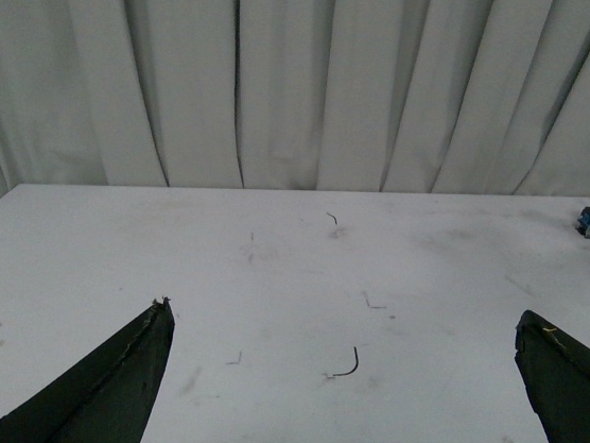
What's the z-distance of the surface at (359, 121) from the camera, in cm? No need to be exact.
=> About 61 cm
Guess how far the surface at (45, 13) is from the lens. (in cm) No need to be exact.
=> About 54 cm
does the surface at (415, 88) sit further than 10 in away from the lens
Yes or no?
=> Yes
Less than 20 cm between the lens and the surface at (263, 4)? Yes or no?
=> No
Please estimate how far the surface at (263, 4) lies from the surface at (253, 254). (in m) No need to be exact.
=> About 0.31 m
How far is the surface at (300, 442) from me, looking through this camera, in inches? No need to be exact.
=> About 13 in
